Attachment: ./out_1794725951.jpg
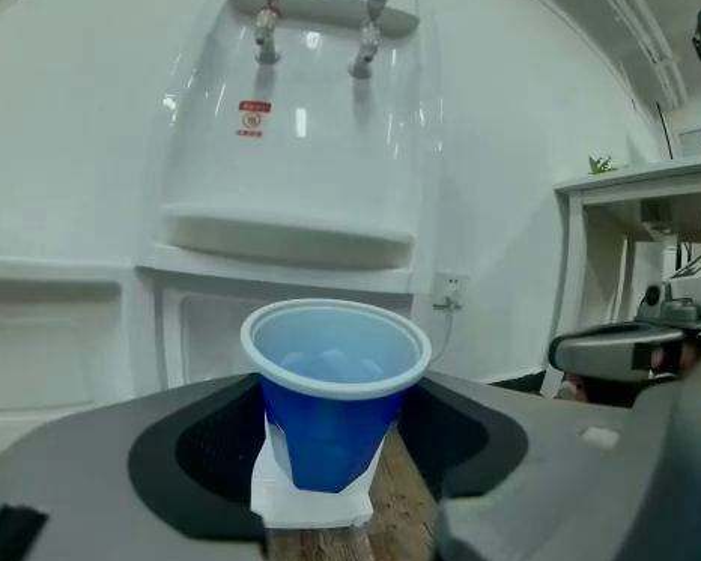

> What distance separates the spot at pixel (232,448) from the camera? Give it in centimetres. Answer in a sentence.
Along the camera's viewing axis, the spot at pixel (232,448) is 7.6 cm out.
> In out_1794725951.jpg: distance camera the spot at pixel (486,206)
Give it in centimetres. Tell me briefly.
The depth of the spot at pixel (486,206) is 55.7 cm.
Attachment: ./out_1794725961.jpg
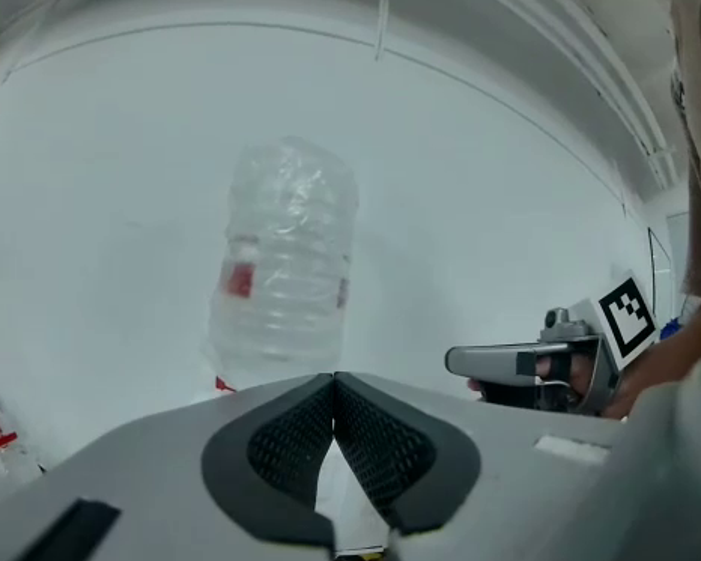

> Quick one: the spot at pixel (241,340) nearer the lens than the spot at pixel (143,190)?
yes
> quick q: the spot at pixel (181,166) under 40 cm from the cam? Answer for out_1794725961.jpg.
no
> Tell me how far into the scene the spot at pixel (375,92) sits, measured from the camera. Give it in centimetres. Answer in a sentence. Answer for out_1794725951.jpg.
Measured from the camera, the spot at pixel (375,92) is 21.4 cm away.
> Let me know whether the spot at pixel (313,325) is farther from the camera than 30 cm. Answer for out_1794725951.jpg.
no
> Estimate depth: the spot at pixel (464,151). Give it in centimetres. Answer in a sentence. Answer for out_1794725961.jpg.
The spot at pixel (464,151) is at a depth of 76.8 cm.
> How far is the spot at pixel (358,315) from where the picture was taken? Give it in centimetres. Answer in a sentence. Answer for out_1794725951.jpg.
Along the camera's viewing axis, the spot at pixel (358,315) is 11.4 cm out.
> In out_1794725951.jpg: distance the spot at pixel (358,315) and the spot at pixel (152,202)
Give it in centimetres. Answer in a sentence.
The Euclidean distance from the spot at pixel (358,315) to the spot at pixel (152,202) measures 20.7 cm.
